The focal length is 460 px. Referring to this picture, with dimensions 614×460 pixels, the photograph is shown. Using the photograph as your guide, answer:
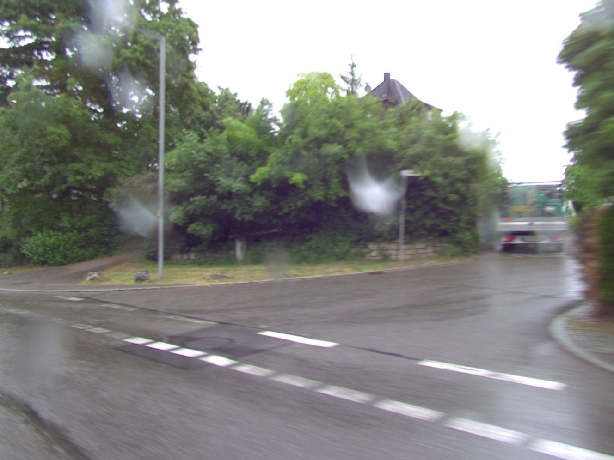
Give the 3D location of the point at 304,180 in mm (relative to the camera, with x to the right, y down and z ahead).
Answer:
(-71, -1652, 15955)

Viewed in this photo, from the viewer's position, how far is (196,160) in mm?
17535

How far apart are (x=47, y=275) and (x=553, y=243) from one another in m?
20.3

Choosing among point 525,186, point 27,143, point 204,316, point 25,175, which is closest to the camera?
point 204,316

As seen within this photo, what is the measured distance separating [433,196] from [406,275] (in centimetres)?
312

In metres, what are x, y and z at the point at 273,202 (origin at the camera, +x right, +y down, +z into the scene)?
(-1.23, -1.02, 17.70)

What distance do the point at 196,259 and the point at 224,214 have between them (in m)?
2.68

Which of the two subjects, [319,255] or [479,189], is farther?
[319,255]

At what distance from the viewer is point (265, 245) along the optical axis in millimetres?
18731

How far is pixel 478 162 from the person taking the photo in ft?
53.3

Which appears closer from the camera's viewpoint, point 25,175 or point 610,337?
point 610,337

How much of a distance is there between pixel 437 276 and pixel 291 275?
466cm

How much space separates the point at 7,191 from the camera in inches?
887

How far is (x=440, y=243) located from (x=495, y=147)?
368 centimetres

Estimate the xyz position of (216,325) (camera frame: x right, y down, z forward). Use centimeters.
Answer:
(-357, 369, 1830)

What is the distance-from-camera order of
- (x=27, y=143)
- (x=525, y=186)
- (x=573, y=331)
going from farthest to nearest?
(x=27, y=143) > (x=525, y=186) > (x=573, y=331)

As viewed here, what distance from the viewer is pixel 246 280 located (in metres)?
14.5

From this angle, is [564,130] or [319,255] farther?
[319,255]

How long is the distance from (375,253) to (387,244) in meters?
0.54

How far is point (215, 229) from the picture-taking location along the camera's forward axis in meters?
18.3

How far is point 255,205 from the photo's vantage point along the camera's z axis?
16.8 m

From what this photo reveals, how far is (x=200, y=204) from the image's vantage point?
18.1 m

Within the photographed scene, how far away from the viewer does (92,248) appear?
77.0ft
